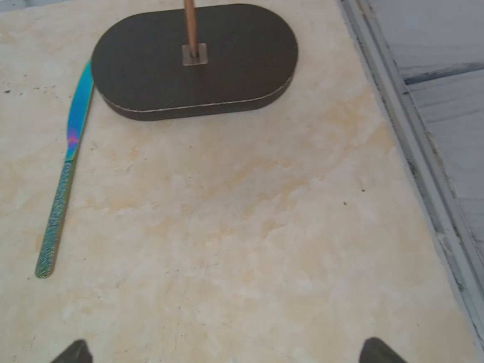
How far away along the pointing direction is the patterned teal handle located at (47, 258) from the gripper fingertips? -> About 13.3 cm.
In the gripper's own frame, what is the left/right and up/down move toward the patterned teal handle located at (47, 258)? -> It's 16.5 cm to the left and 7.7 cm down.
